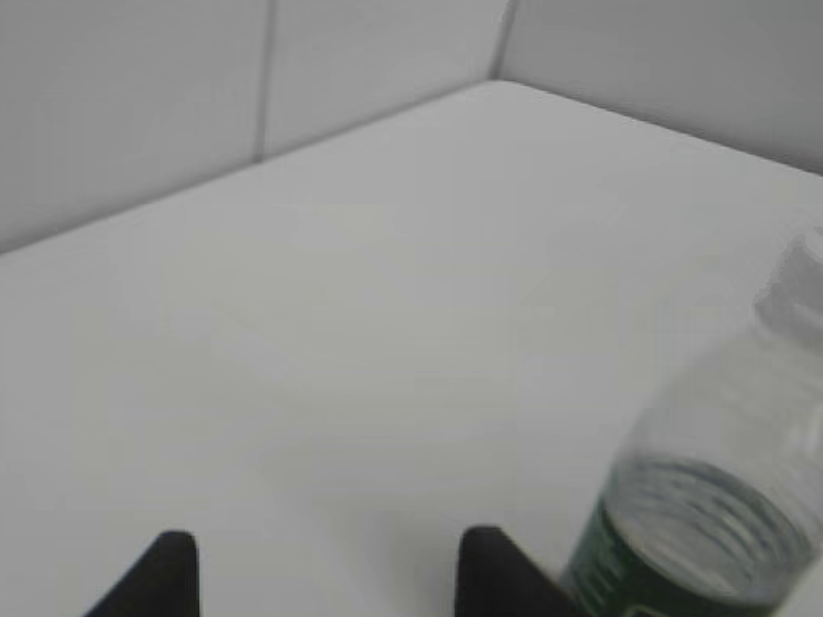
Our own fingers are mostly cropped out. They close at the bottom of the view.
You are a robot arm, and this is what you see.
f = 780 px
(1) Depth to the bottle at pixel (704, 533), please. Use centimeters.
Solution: Around 21.0 centimetres
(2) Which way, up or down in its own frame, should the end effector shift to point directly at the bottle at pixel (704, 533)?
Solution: Down
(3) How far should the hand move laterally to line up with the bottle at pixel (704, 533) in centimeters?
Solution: Right: 10.1 centimetres
